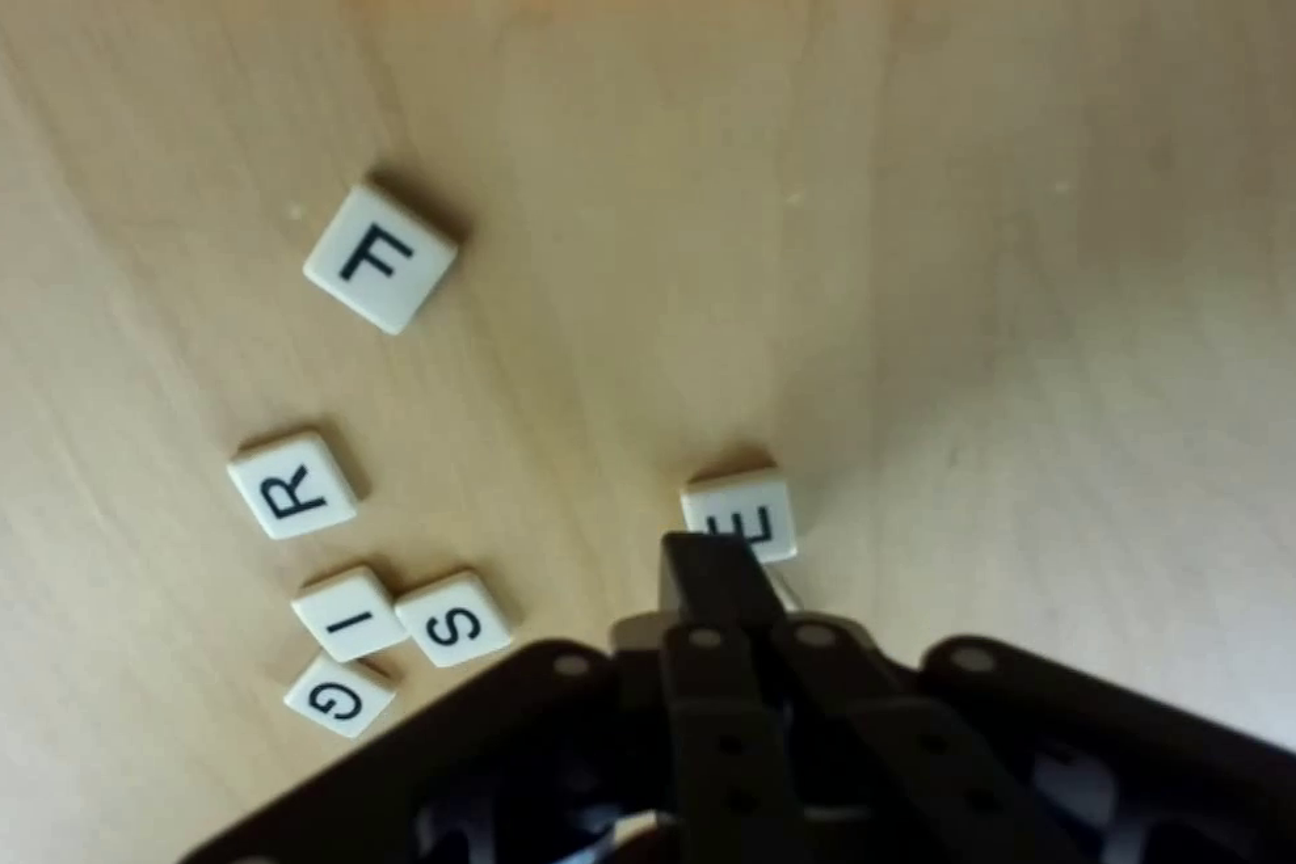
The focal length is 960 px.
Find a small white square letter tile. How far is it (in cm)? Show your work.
Location: (289, 480)
Opposite edges: (271, 443), (314, 530)
Span in pixels = sqrt((314 - 271)**2 + (530 - 443)**2) = 97 px
Physical span ~ 1.9 cm
Depth = focal length * physical span / span in pixels = 960 * 1.9 / 97 = 18.8 cm
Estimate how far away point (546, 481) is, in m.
0.181
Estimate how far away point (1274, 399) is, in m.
0.162
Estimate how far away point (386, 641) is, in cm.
19.9
